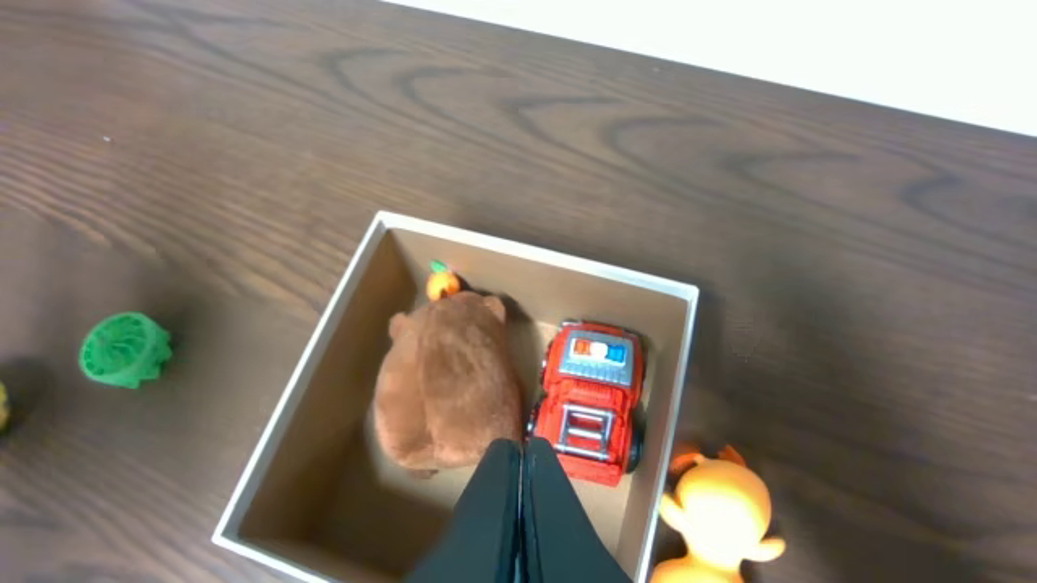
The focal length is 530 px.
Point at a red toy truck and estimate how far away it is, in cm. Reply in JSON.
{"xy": [580, 418], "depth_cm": 28.4}
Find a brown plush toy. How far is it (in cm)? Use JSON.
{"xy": [448, 395], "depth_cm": 26.9}
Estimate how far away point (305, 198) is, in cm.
44.1
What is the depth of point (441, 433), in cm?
26.5
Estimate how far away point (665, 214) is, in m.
0.41
